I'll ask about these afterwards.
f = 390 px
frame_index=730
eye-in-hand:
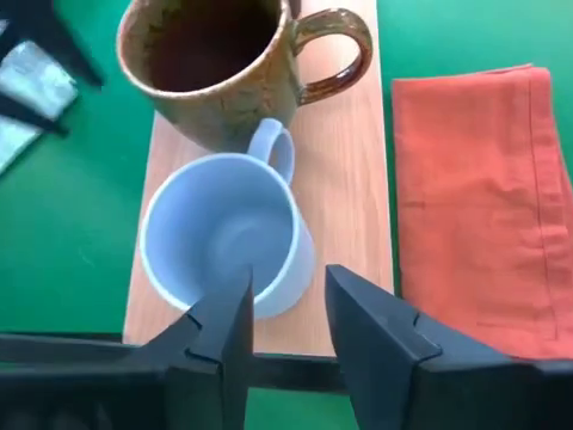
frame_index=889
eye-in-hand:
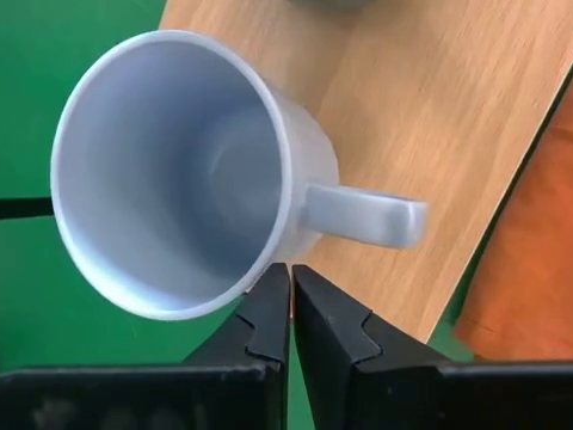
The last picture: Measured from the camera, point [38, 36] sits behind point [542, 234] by 0.109 meters.
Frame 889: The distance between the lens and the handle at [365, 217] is 0.094 meters.
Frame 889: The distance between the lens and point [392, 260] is 0.178 meters.
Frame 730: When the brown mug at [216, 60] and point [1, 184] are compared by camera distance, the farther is point [1, 184].
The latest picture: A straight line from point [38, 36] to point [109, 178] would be 0.254 meters long.
